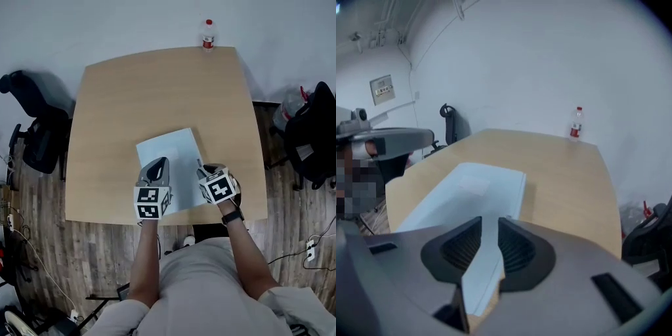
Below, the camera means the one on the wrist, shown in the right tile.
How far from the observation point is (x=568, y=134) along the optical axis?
2.158ft

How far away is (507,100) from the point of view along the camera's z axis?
753mm

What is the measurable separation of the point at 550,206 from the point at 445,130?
1.727m

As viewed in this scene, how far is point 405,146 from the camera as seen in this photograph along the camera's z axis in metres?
0.090

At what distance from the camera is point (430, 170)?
0.447 m

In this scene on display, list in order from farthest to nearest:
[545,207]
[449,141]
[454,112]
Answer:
[449,141]
[454,112]
[545,207]

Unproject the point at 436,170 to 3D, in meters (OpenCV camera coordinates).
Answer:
(-0.346, 0.012, 0.443)

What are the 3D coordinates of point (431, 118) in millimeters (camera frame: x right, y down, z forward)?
(-1326, -940, 1449)

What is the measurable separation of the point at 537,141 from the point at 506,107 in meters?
0.428

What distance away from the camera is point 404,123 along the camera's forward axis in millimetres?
1450

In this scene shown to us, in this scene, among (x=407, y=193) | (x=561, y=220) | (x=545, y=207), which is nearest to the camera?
(x=561, y=220)

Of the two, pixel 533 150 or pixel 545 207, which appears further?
pixel 533 150

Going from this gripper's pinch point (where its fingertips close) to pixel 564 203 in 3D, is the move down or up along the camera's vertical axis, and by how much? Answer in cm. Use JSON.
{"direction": "down", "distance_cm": 5.2}

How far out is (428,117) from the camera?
4.909 ft

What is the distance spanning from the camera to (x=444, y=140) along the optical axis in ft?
5.081

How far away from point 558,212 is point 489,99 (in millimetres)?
992

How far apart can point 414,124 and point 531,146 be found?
258.0cm

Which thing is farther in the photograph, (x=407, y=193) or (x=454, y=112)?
(x=454, y=112)

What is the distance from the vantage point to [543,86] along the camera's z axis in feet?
1.851

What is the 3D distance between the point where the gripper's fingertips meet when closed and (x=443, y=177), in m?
0.381

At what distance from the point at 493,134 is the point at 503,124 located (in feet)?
0.537

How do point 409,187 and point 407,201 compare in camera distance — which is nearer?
point 407,201

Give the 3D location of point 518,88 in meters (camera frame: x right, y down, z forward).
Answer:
(0.128, -0.614, 0.652)

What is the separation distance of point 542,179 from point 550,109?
22.42 inches

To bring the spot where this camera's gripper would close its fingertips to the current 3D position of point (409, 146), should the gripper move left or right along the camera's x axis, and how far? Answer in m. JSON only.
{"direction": "left", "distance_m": 0.103}

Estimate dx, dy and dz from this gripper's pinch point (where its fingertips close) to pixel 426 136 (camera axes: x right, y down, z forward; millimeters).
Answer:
(-90, -101, 9)

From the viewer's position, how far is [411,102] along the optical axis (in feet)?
4.580
